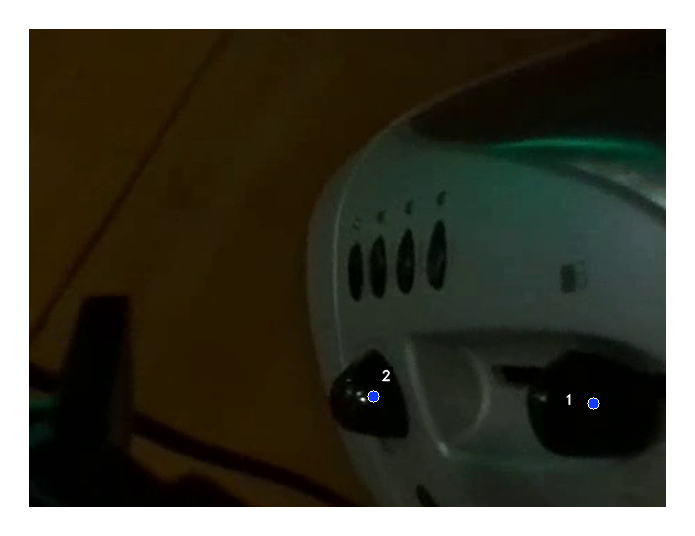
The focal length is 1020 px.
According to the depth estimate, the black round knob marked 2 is 0.273 m from the camera.
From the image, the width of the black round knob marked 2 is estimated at 0.021 m.
